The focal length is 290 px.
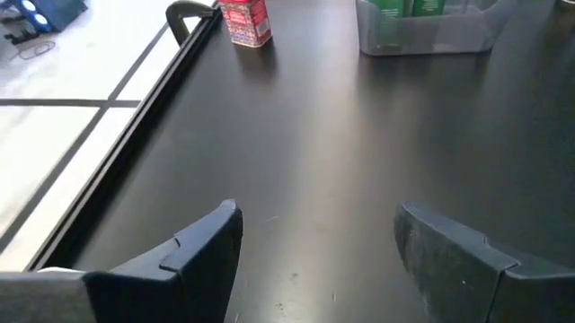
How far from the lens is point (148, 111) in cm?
42.1

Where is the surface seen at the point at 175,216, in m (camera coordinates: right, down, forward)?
(-0.127, 0.057, 0.322)

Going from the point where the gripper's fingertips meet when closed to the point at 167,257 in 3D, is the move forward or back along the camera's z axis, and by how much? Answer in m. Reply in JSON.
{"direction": "back", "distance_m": 0.045}

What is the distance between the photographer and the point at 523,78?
35.6 cm

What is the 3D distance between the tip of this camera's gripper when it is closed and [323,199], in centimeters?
19.6

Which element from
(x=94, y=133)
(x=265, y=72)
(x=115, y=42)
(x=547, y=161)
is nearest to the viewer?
(x=547, y=161)

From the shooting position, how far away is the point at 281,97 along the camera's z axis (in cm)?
41.2

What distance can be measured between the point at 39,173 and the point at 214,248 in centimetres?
198.9

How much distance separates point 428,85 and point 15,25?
3.718 metres

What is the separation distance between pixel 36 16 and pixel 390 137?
349.9cm

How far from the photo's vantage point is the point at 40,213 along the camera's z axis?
1.380 metres

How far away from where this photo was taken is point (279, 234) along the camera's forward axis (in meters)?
0.288

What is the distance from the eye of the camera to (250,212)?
0.310 metres

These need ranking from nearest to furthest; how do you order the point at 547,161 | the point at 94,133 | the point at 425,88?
the point at 547,161 → the point at 425,88 → the point at 94,133

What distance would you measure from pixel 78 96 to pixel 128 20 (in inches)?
40.26

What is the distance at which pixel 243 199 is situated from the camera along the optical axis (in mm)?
321

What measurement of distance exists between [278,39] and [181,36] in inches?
8.44

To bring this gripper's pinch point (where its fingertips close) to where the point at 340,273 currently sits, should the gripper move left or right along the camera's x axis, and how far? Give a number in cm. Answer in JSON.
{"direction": "right", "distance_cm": 3.4}

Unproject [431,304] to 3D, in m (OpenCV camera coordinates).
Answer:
(0.041, 0.040, 0.083)

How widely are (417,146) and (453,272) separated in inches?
10.73

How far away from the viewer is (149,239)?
311 mm

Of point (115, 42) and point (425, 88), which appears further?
point (115, 42)

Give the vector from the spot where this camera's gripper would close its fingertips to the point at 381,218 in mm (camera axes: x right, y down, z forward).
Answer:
(78, 32, 171)

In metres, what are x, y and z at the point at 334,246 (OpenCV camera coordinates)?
(0.042, 0.076, 0.272)

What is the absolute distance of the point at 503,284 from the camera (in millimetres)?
58

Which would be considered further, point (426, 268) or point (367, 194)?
point (367, 194)

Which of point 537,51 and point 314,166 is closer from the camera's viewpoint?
point 314,166
